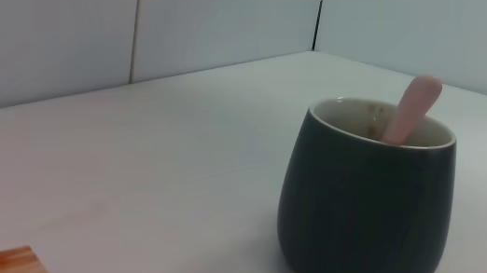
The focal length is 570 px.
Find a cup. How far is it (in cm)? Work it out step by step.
Location: (366, 202)
Edge pixels: (284, 184), (449, 219)
Span in the image = sqrt((449 - 284)^2 + (219 - 184)^2) = 169 px
Real span ≈ 8.8 cm
Distance = focal length * real span / span in the image = 570 * 8.8 / 169 = 29.7 cm
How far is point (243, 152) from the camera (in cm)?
46.9
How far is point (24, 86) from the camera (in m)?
0.49
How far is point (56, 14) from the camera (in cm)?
50.0
